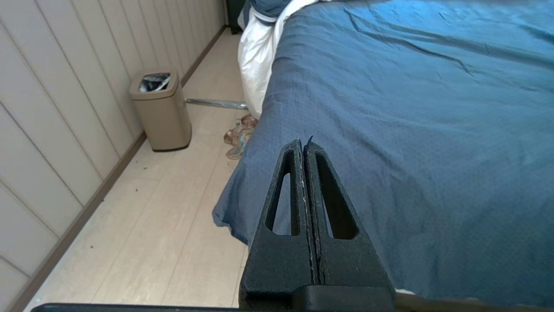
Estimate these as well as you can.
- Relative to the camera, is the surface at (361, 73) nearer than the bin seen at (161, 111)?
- Yes.
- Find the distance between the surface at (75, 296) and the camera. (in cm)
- 92.8cm.
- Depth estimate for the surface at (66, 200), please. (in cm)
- 103.1cm.
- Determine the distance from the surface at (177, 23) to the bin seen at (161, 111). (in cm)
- 68.8cm.
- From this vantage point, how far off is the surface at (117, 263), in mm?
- 1006mm.
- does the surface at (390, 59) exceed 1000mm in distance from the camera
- No.
